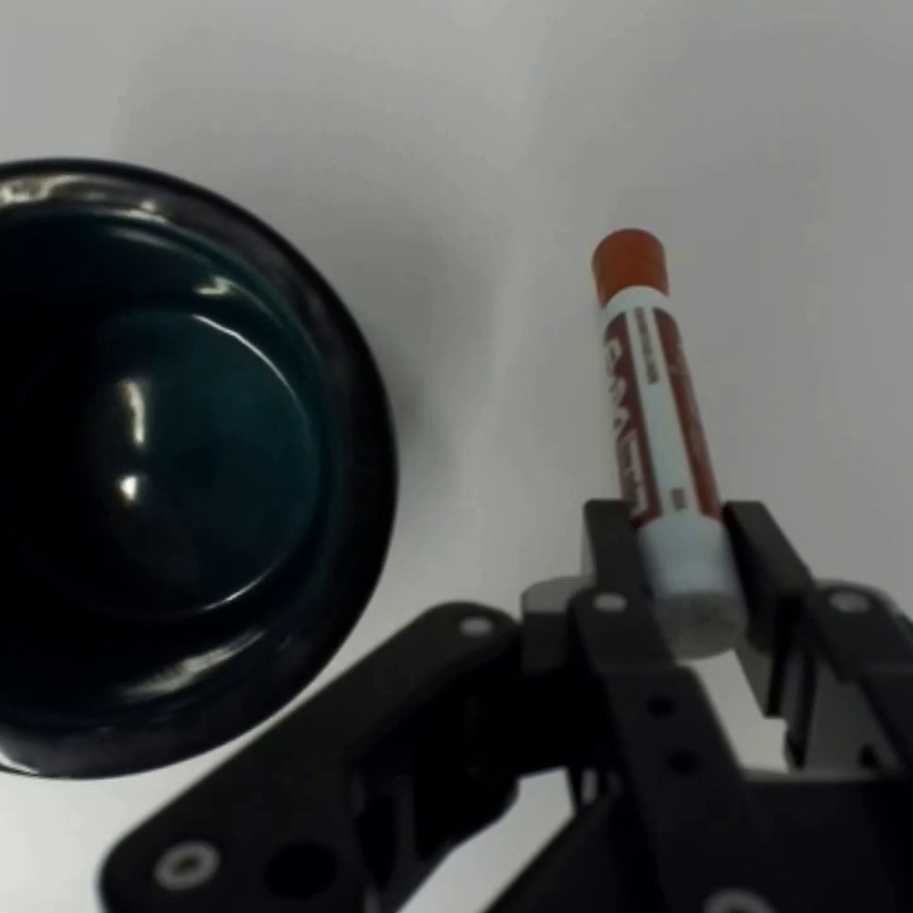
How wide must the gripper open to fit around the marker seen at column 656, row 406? 1.7 centimeters
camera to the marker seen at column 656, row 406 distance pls 18.0 centimeters
